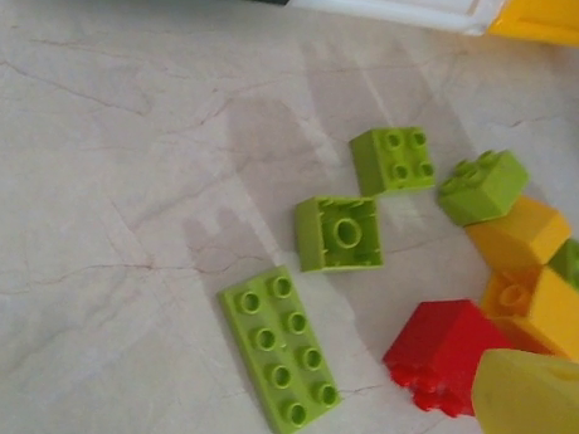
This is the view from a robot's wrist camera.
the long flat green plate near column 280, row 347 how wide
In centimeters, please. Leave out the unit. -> 3.1
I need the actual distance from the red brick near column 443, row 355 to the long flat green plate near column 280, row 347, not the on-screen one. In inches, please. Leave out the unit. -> 2.7
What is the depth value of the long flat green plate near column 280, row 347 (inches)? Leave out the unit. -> 8.0
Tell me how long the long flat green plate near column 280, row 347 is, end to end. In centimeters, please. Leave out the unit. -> 6.1
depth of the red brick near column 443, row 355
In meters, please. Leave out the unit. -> 0.207
